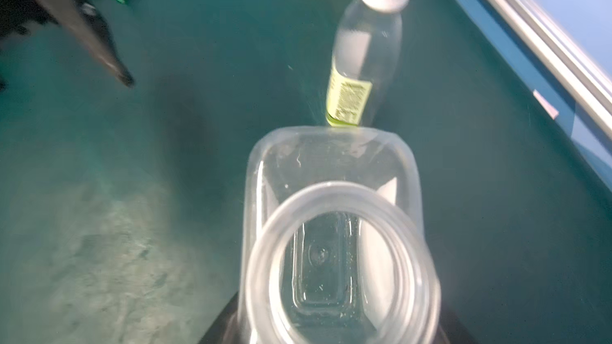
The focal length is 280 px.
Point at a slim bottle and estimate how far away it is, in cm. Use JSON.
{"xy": [366, 49], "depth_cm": 24.1}
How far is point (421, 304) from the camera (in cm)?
6.5
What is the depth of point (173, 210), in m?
0.313
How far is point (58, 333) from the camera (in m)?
0.256
